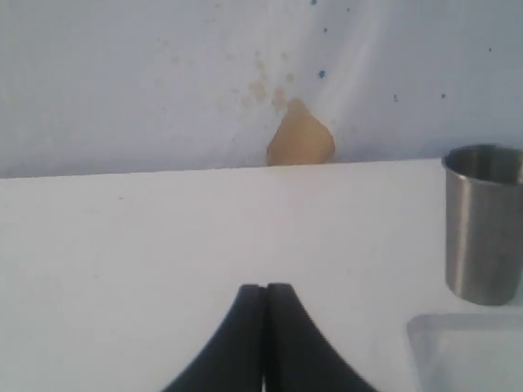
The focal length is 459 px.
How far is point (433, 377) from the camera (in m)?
0.343
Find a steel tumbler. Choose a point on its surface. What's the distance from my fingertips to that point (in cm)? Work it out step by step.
Where the fingertips would meet: at (264, 310), depth ≈ 12.0 cm
Steel tumbler: at (495, 225), depth ≈ 37.5 cm
Ahead = object depth - fingertip depth = 37.5 - 12.0 = 25.5 cm
Right of the fingertips ≈ 19.0 cm
Down from the fingertips ≈ -0.2 cm
Straight-line distance = sqrt(ahead^2 + right^2 + down^2) = sqrt(25.5^2 + 19.0^2 + (-0.2)^2) = 31.8 cm
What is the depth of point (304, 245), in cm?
52.3
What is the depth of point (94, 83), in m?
0.735
